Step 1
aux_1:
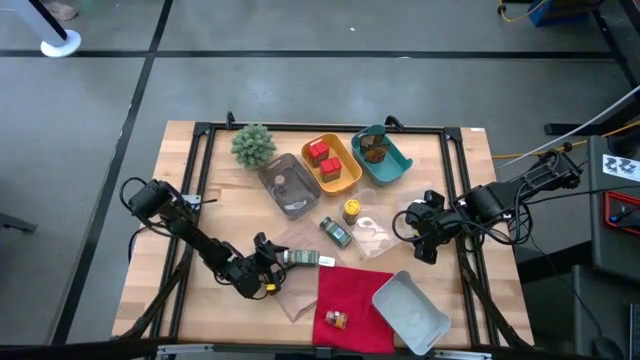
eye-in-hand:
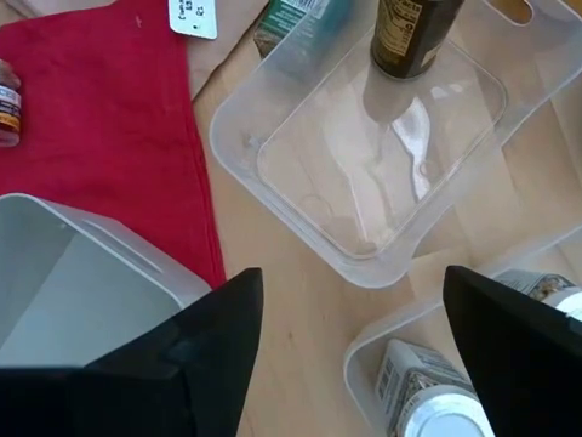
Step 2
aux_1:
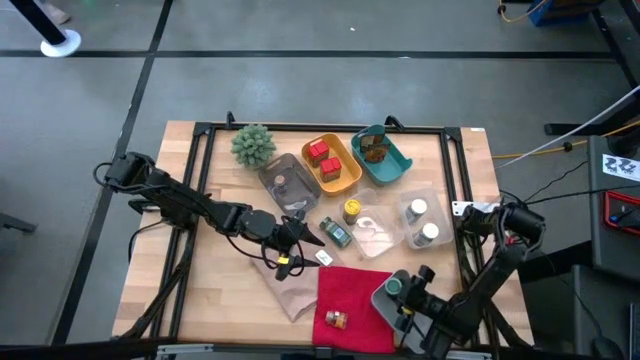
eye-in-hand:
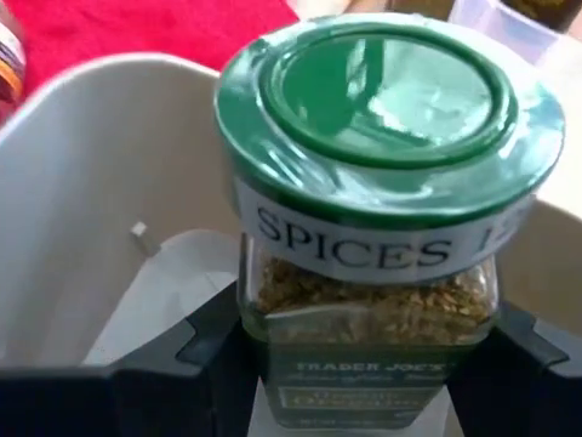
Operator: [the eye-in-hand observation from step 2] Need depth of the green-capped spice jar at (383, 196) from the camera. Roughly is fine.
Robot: about 45 millimeters
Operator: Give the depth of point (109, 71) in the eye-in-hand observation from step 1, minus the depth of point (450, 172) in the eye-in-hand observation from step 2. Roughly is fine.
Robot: 260 millimeters
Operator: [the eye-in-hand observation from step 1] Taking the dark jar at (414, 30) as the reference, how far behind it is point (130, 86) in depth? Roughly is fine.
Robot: about 79 millimeters
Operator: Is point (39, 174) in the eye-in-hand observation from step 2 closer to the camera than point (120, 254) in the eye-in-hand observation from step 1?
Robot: yes
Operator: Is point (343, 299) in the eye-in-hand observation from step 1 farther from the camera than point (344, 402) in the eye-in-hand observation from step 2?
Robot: yes
